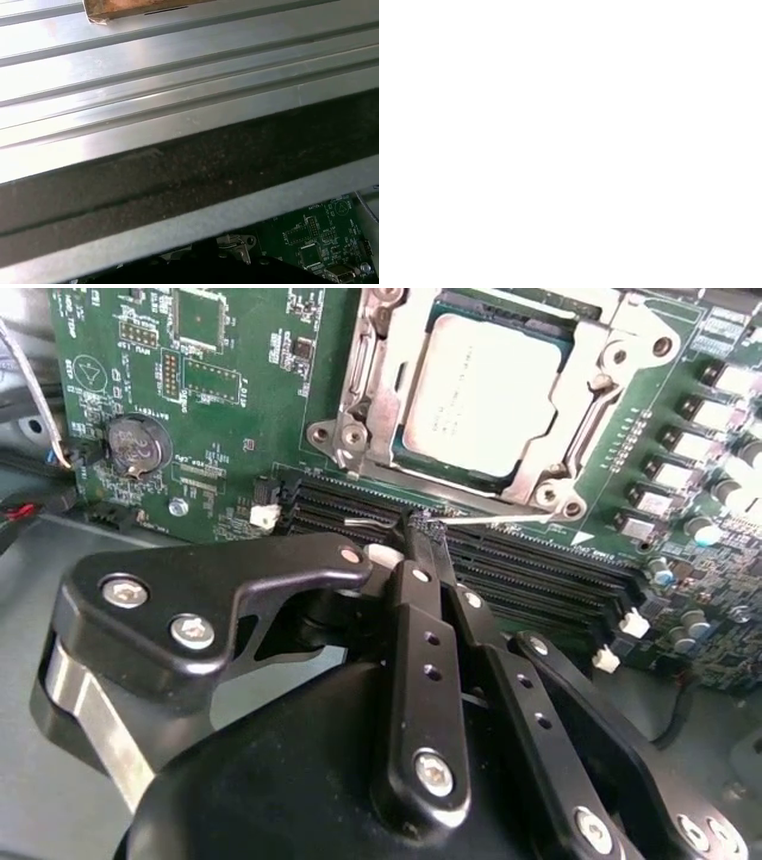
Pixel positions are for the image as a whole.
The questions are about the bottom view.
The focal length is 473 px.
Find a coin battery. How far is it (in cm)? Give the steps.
Position in the image: (133, 444)
Endpoints: (108, 447), (171, 447)
Apparent size = 171 − 108 = 63 px
Physical size ≈ 2.3 cm
Distance = focal length × physical size / apparent size = 473 × 2.3 / 63 = 17.3 cm
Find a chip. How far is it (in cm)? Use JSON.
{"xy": [482, 391], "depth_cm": 14.3}
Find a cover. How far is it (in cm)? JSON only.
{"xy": [378, 395], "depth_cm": 14.9}
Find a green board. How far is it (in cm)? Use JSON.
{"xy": [238, 395], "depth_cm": 16.3}
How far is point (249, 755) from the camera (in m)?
0.063
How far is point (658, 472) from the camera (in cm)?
15.2
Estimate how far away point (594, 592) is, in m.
0.186
